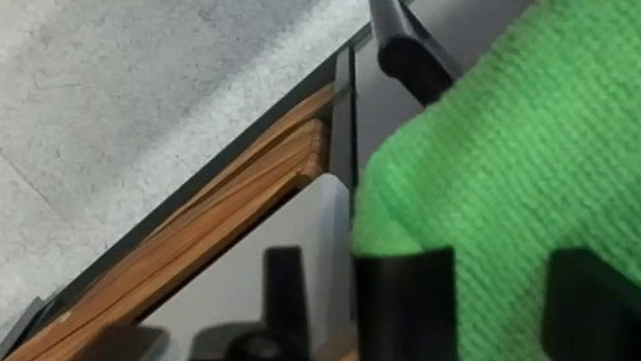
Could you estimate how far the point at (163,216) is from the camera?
around 71.3 cm
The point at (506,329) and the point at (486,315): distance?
around 0.5 cm
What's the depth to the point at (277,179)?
around 42.7 cm
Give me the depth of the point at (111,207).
around 76.1 cm
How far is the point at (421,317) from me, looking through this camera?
around 15.1 cm
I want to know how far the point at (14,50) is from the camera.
around 72.6 cm
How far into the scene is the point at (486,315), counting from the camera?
around 15.9 cm
